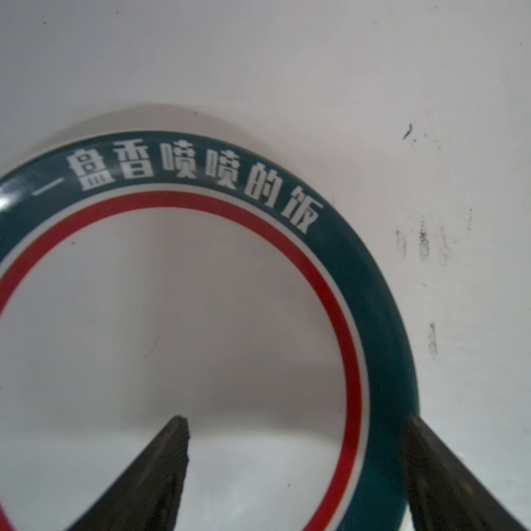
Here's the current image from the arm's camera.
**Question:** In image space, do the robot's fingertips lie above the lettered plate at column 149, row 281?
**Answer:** No.

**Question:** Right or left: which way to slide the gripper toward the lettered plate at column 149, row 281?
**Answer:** Left.

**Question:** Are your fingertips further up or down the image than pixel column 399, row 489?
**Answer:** Up.

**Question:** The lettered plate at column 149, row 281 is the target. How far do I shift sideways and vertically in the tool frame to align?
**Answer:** Left 2.1 inches; up 1.2 inches.

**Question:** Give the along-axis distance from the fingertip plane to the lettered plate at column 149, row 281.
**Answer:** 1.5 inches.

